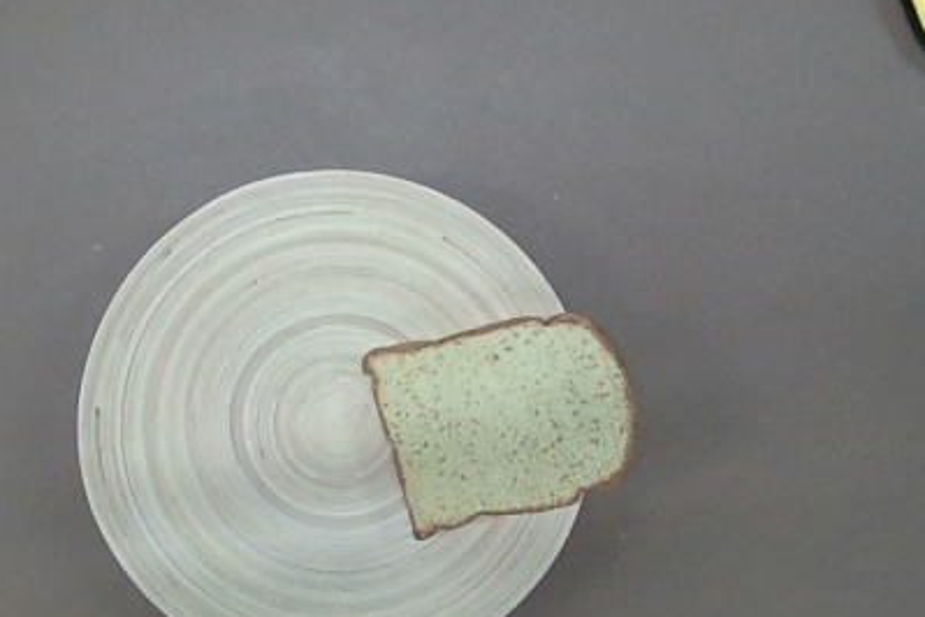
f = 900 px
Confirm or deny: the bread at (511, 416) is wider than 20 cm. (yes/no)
No
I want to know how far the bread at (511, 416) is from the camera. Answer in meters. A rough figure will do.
About 0.51 m.
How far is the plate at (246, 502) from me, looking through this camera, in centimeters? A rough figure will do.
It's 55 cm away.
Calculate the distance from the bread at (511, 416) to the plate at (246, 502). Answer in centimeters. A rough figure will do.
Around 17 cm.
